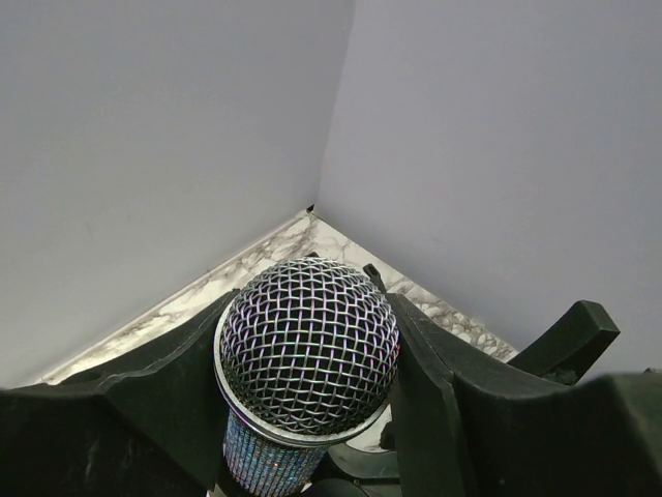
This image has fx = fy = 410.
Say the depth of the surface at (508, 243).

62.2 cm.

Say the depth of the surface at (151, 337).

55.0 cm.

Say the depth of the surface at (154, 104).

41.7 cm.

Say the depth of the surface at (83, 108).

36.1 cm.

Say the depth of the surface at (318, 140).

71.2 cm.

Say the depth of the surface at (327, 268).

11.1 cm.

